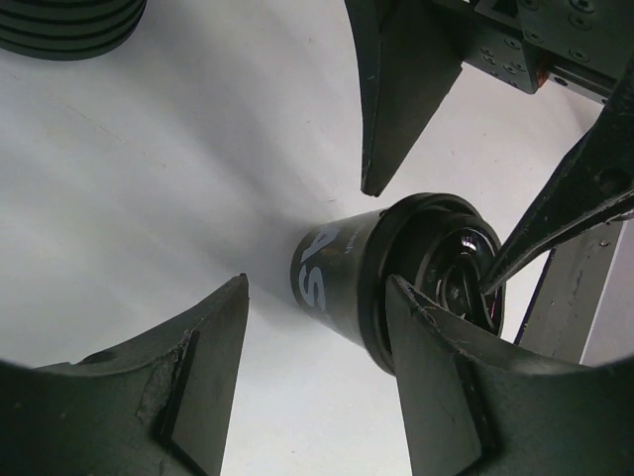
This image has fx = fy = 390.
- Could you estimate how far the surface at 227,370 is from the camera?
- around 12 cm
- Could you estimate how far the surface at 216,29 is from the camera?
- around 23 cm
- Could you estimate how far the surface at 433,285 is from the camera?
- around 16 cm
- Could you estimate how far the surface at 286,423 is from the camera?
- around 25 cm
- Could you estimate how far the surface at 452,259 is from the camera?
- around 17 cm
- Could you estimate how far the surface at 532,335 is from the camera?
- around 40 cm
